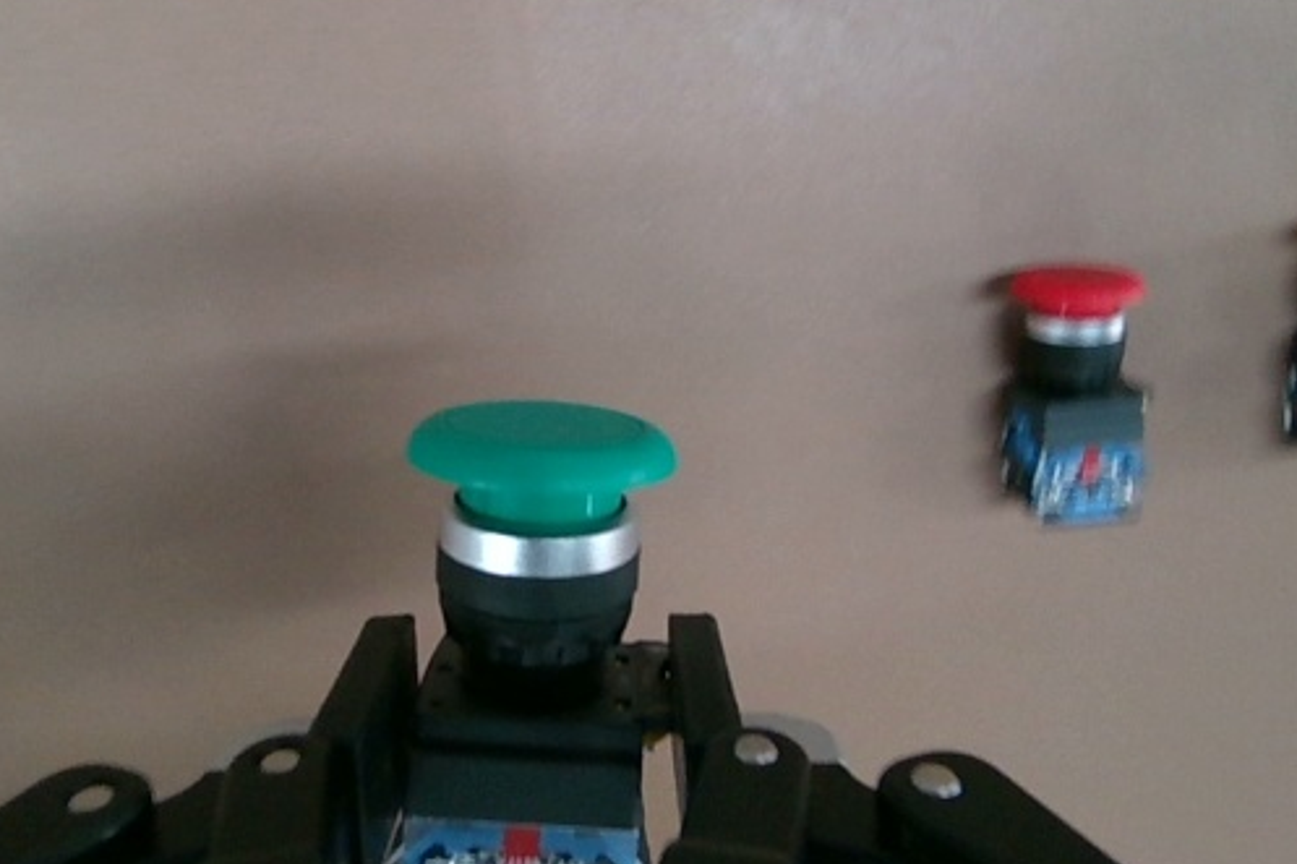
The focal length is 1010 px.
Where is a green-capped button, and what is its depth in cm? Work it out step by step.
Location: (544, 465)
Endpoints: (418, 467), (674, 467)
Size in pixels = 674 - 418 = 256 px
True size ≈ 3.6 cm
Depth = focal length × true size / size in pixels = 1010 × 3.6 / 256 = 14.2 cm
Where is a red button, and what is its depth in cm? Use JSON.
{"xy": [1084, 293], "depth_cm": 30.1}
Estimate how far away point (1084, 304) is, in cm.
30.0
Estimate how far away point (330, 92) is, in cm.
30.5
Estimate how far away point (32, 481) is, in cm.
32.2
